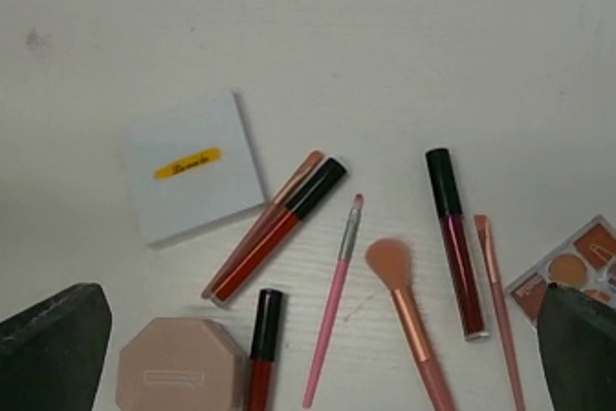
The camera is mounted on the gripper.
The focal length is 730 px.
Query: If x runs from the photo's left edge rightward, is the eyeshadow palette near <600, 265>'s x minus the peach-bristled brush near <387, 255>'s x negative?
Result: no
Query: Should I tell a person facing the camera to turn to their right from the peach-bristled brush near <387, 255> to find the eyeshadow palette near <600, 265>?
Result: no
